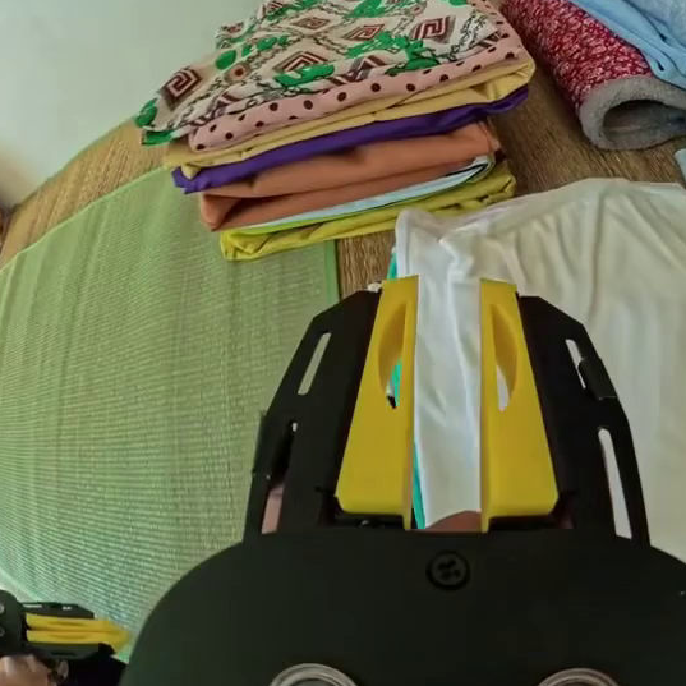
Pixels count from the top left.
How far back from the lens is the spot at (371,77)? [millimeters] about 198 millimeters
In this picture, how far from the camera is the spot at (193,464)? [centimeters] about 34.2 centimeters
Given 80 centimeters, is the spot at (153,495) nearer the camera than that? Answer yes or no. yes
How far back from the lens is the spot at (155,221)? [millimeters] about 479 millimeters
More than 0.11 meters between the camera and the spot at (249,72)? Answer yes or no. yes
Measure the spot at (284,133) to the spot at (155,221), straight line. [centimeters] about 33.7 centimeters
